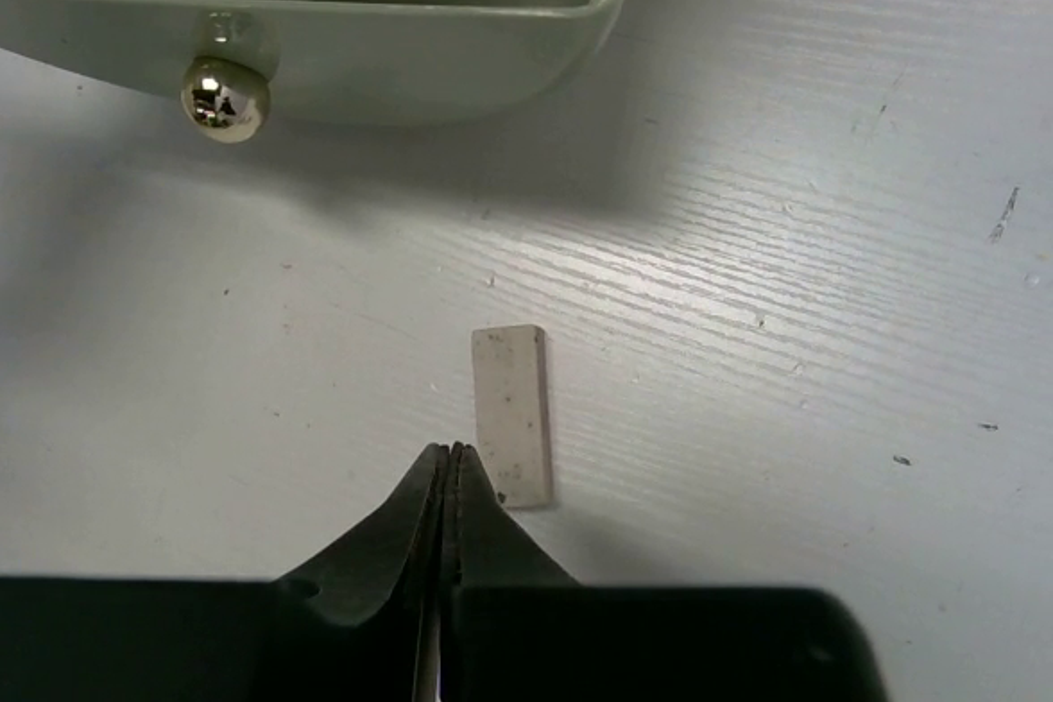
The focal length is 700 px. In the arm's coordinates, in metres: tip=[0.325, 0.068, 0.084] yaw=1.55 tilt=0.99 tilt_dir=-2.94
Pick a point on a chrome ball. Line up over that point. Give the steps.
Chrome ball: at (226, 102)
Spot straight below the gripper: (530, 452)
Error right in the picture ~ -0.066 m
Error up in the picture ~ 0.092 m
Picture right, in the arm's axes = (cos(yaw), sin(yaw)) = (cos(1.55), sin(1.55)) = (0.021, 1.000)
Picture up, in the arm's axes = (-sin(yaw), cos(yaw)) = (-1.000, 0.021)
Move = error right * picture right + error up * picture up = -0.066 * (0.021, 1.000) + 0.092 * (-1.000, 0.021) = (-0.093, -0.064) m
Goal = tip + move = (0.325, 0.068) + (-0.093, -0.064) = (0.232, 0.004) m
Distance to move = sqrt((-0.093)**2 + (-0.064)**2) = 0.113 m
Lined up before moving (within 0.02 m)? 0.113 >= 0.02, so no
